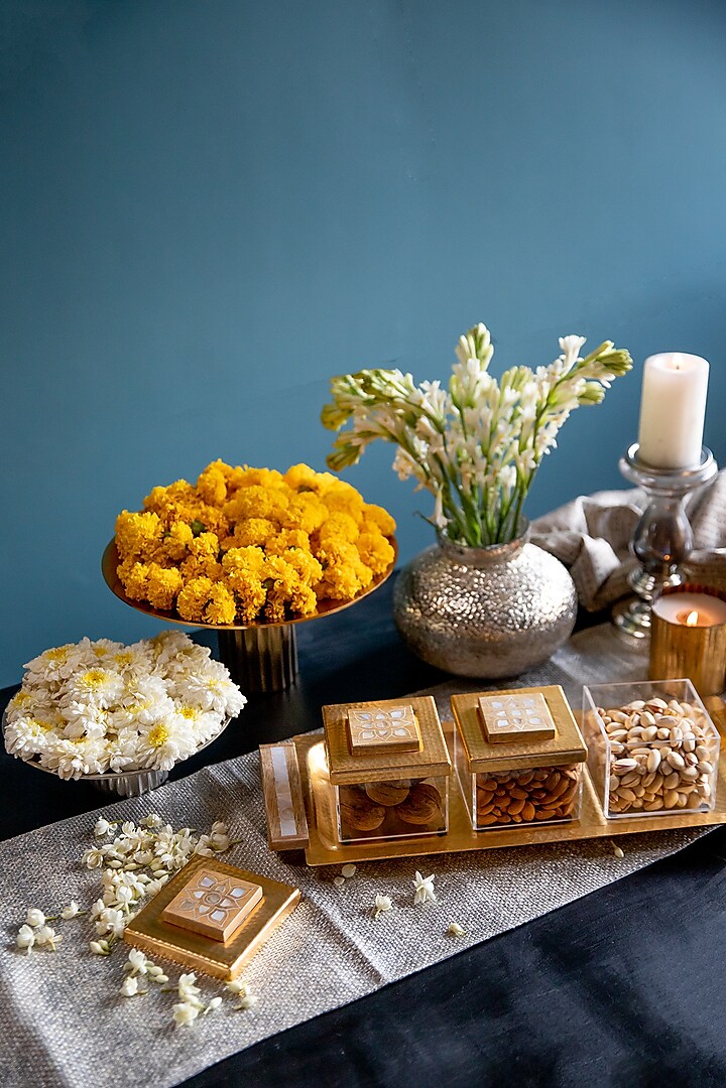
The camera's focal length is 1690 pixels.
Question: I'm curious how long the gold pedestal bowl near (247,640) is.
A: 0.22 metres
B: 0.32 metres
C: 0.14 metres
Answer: A: 0.22 metres

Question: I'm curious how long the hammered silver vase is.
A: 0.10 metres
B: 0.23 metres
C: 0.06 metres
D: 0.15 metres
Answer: D: 0.15 metres

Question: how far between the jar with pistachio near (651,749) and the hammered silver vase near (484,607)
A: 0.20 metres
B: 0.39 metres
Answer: A: 0.20 metres

